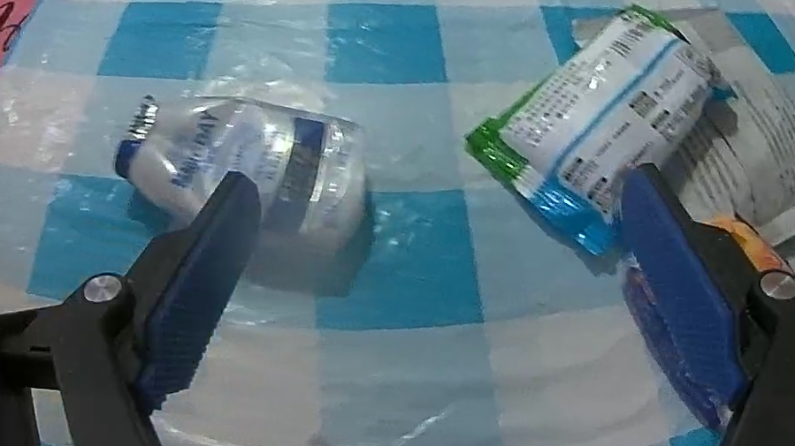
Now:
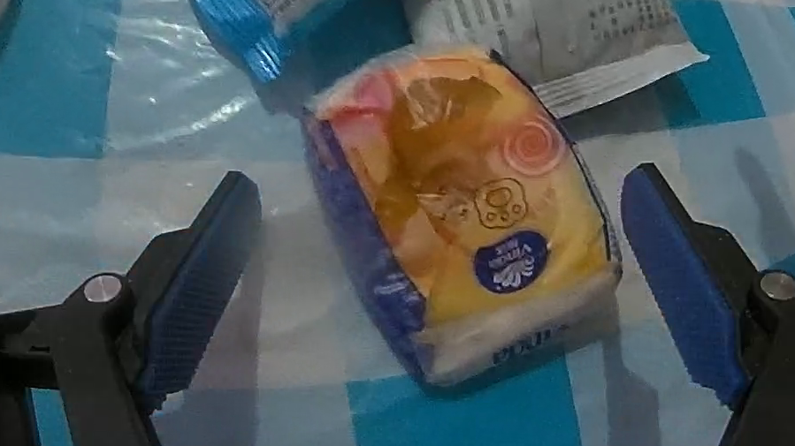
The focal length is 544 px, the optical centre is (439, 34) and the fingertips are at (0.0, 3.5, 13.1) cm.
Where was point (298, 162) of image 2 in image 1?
[621, 304]
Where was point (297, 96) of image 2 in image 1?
[613, 261]
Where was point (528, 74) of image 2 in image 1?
[753, 224]
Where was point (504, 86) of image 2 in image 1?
[747, 236]
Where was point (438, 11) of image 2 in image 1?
[692, 190]
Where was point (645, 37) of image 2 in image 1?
out of view
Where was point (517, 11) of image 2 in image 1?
[739, 182]
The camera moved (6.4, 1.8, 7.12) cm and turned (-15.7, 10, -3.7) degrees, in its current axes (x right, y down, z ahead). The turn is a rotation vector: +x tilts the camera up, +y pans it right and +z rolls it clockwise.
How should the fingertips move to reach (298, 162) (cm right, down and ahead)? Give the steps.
Match in image 1: (621, 304)
Lens distortion: too large to triangulate
Depth by eye ≈ 13.1 cm
Right of the camera ≈ -3.5 cm
Down from the camera ≈ 3.2 cm
Offset = (right, down, depth) − fingertips = (-3.5, 3.2, 13.1) − (0.0, 3.5, 13.1) = (-3.5, -0.3, 0.0) cm
Between the fingers? maybe
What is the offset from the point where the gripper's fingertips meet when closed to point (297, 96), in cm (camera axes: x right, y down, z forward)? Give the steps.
Match in image 1: (613, 261)
Lens distortion: too large to triangulate
Depth by eye ≈ 14.1 cm
Right of the camera ≈ -3.8 cm
Down from the camera ≈ 1.7 cm
Offset = (right, down, depth) − fingertips = (-3.8, 1.7, 14.1) − (0.0, 3.5, 13.1) = (-3.8, -1.8, 1.0) cm
Between the fingers? no
